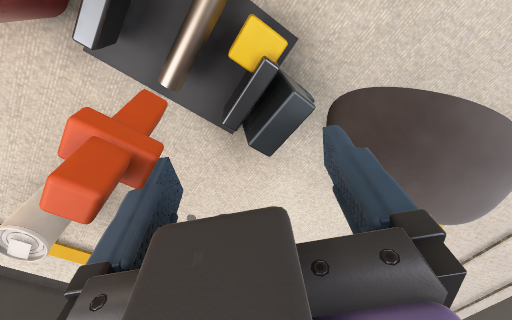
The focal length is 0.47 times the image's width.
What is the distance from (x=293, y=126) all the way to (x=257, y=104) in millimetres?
33

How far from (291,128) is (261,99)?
0.032 metres

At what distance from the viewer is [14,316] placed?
1.405 m

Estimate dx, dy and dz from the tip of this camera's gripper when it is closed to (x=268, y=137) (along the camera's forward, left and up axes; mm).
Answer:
(-1, -13, 14)

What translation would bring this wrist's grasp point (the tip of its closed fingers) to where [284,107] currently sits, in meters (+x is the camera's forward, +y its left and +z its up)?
(-0.012, -0.021, 0.031)

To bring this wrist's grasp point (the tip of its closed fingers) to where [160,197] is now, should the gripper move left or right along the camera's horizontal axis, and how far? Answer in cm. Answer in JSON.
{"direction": "left", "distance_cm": 4.6}

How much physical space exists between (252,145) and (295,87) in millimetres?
44

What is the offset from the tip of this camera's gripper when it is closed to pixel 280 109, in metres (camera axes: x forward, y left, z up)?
(-0.012, -0.019, 0.030)

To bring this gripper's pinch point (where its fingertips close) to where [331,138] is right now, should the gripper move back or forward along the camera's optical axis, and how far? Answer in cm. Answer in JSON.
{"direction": "back", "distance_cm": 2.3}

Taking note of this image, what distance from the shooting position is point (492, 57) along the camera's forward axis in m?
0.182

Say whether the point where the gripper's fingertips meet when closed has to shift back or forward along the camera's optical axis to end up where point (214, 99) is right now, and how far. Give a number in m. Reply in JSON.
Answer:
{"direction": "forward", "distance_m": 0.030}

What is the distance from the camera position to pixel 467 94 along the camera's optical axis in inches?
7.73

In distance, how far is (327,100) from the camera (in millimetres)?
193

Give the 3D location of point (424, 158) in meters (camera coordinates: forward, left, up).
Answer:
(0.209, -0.142, 0.001)

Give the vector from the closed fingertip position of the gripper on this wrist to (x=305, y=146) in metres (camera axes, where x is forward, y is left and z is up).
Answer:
(0.057, -0.047, 0.012)

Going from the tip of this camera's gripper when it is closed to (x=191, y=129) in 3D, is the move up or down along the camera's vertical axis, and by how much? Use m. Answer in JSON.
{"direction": "up", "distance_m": 0.025}

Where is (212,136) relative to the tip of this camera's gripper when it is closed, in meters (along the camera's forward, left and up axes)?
(0.047, 0.031, 0.020)

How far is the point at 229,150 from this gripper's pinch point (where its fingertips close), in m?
0.059

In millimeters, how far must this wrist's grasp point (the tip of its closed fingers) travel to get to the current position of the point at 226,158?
63

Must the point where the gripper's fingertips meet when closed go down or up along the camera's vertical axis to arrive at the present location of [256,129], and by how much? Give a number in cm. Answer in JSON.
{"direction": "up", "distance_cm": 2.0}
